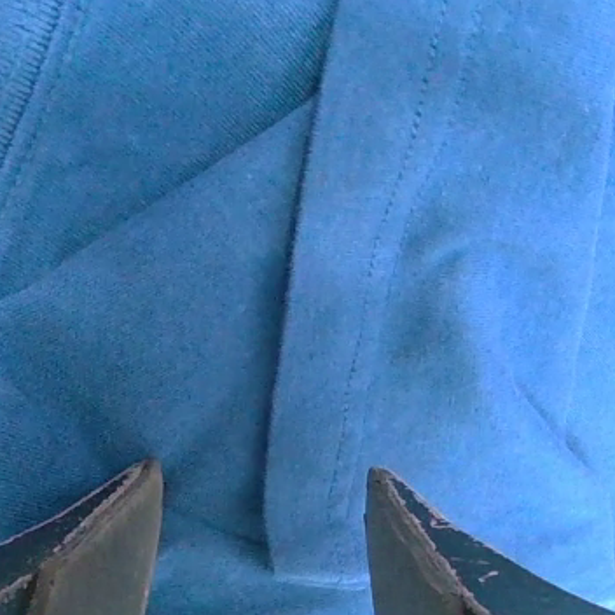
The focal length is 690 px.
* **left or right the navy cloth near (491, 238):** right
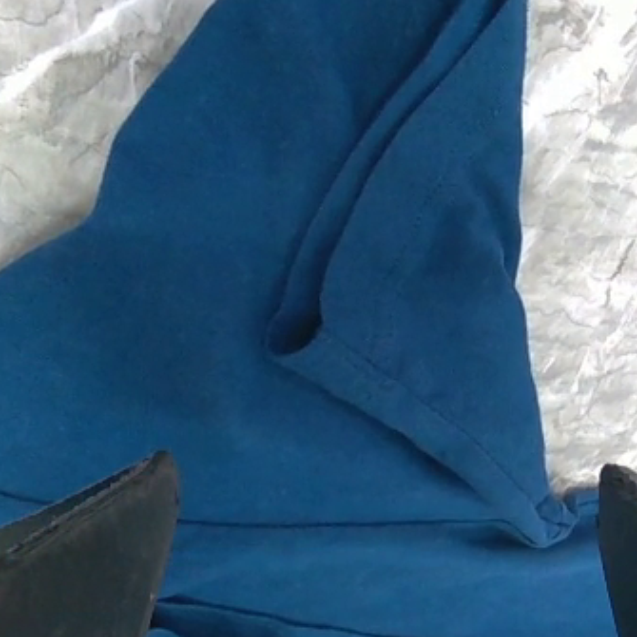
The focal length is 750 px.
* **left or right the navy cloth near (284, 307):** left
